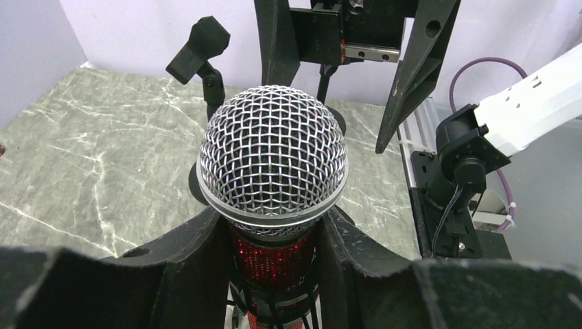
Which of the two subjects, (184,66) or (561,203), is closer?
(184,66)

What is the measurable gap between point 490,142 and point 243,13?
0.480 meters

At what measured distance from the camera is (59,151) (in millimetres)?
483

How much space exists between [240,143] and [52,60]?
0.717 m

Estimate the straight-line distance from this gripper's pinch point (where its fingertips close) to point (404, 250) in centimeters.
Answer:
32.2

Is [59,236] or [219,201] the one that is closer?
[219,201]

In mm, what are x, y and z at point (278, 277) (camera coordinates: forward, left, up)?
(121, 5, -45)

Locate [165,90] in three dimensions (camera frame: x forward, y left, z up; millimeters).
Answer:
(618, 262, 160)

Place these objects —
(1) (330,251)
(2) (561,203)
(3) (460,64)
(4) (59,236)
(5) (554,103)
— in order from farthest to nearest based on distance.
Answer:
(3) (460,64) → (2) (561,203) → (4) (59,236) → (5) (554,103) → (1) (330,251)

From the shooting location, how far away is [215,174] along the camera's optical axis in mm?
93

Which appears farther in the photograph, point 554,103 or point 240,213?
point 554,103

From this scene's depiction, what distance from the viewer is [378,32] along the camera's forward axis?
9.43 inches

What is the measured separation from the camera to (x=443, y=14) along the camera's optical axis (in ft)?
0.565

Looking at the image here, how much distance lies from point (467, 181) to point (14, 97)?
75.1 cm

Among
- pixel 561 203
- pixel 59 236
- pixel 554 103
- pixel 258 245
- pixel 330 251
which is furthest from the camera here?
pixel 561 203

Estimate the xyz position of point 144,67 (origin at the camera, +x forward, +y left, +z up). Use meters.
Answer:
(0.682, 0.338, 0.230)

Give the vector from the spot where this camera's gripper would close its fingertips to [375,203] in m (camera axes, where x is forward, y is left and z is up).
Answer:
(0.309, -0.137, -0.040)

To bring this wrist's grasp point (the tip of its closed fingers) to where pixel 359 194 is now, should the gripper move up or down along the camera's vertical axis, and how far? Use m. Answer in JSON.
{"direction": "down", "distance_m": 0.027}

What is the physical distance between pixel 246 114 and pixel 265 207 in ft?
0.096

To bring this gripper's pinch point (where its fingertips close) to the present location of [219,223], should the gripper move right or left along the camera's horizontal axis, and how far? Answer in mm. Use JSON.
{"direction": "left", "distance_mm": 18}

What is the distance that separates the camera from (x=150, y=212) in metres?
0.419

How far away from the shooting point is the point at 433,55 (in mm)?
207

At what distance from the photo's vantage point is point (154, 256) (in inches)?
2.90

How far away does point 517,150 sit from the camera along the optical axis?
341 millimetres

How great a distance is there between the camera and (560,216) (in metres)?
0.463

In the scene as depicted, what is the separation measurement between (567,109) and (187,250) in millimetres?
392

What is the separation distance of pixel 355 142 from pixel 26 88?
622 millimetres
